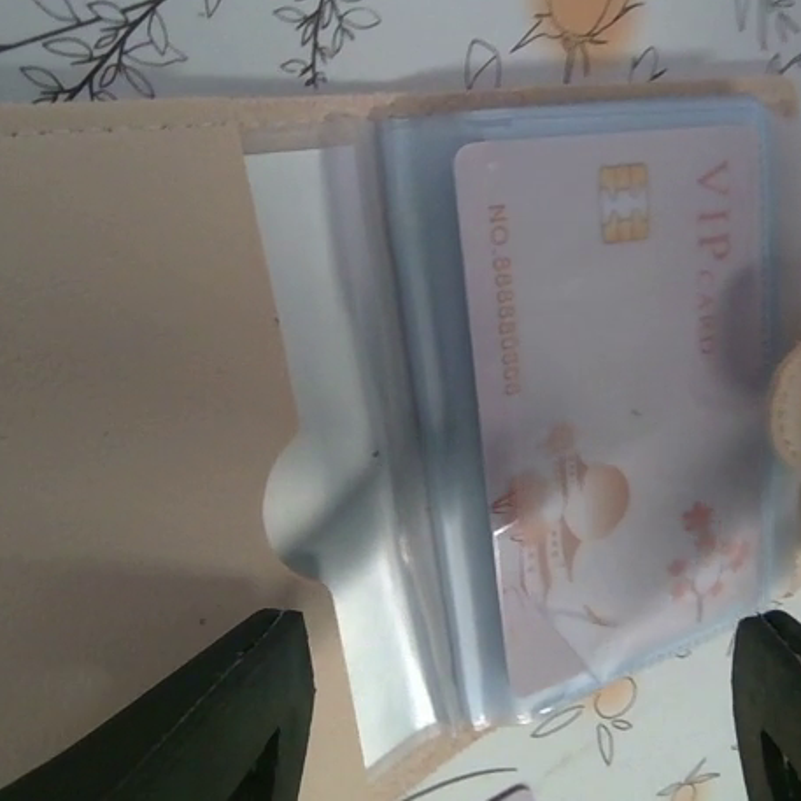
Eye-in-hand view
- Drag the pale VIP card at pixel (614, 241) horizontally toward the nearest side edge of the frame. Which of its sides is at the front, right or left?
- Right.
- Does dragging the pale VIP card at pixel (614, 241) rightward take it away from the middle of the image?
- Yes.
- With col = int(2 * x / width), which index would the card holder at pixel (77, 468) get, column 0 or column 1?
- Column 0.
